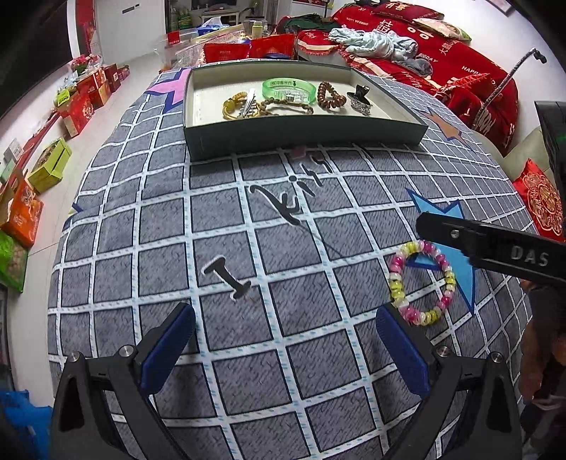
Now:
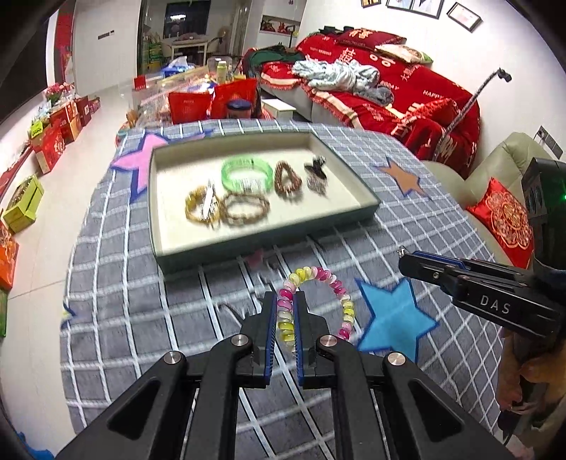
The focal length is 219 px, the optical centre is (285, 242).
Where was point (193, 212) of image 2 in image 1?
[231, 114]
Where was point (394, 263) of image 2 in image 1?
[444, 187]
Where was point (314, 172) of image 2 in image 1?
[357, 99]
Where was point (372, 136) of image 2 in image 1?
[413, 90]
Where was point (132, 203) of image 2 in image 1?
[165, 112]
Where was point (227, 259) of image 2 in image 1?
[265, 149]
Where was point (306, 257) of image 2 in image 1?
[353, 159]
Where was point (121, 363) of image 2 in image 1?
[117, 255]
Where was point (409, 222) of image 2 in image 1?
[454, 159]
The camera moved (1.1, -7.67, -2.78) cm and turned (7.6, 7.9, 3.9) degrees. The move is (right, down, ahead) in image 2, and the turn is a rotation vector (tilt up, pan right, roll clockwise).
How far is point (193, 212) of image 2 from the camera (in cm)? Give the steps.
Same point in image 1: (231, 114)
Lens distortion: too large to triangulate
Estimated depth ≈ 25.0 cm
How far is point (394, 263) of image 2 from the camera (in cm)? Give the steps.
Same point in image 1: (444, 187)
Lens distortion: too large to triangulate
Estimated depth ≈ 26.6 cm
